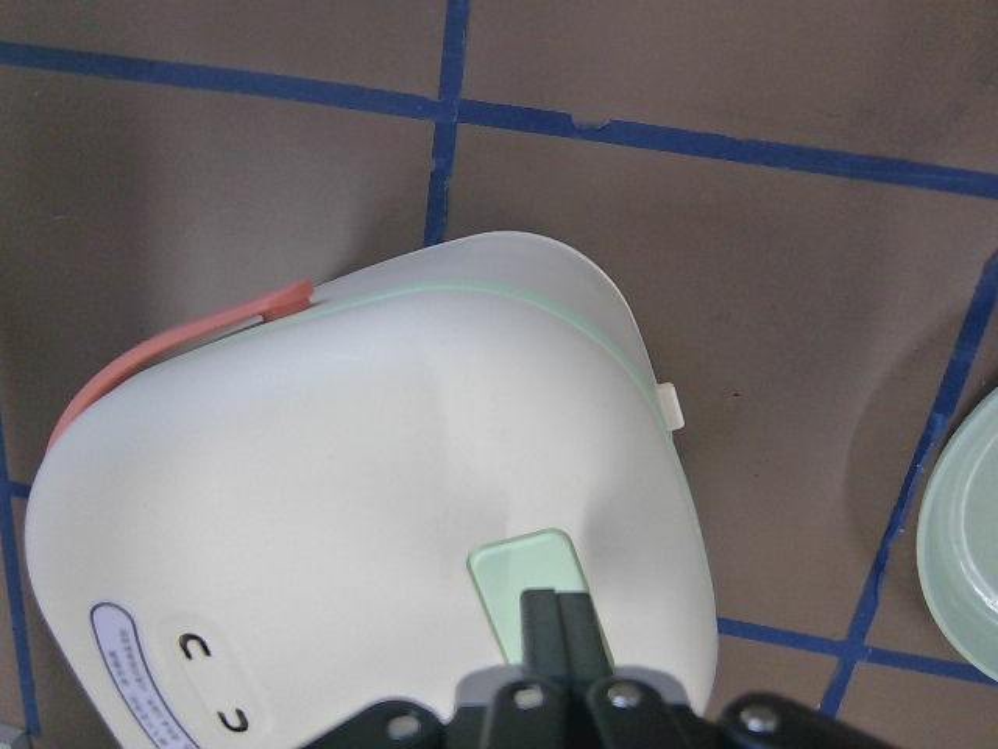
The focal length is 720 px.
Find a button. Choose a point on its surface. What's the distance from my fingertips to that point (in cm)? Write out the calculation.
Where the fingertips would meet: pixel (557, 640), depth ≈ 16.0 cm
Button: pixel (523, 570), depth ≈ 17.1 cm
Forward = object depth − fingertip depth = 17.1 − 16.0 = 1.1 cm
Right of the fingertips ≈ -0.7 cm
Down from the fingertips ≈ -1.3 cm
Total distance = √(forward² + right² + down²) = √(1.1² + (-0.7)² + (-1.3)²) = 1.8 cm
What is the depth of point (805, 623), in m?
0.376
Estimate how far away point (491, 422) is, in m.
0.165
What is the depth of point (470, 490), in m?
0.167
